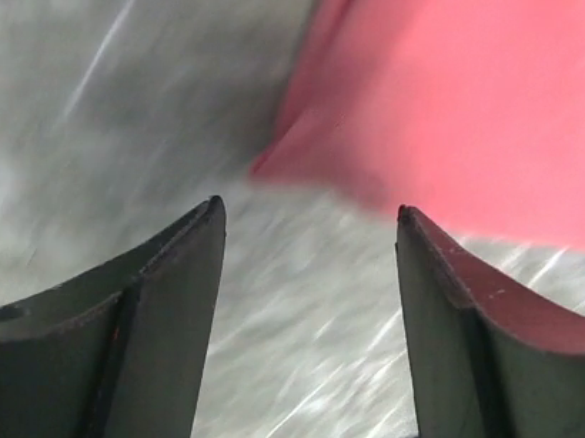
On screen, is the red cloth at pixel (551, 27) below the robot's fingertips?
No.

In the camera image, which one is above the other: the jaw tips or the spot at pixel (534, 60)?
In the camera image, the spot at pixel (534, 60) is above the jaw tips.

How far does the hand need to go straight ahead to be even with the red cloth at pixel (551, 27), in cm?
Approx. 8.0cm.

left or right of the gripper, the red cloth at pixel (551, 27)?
Looks like right.

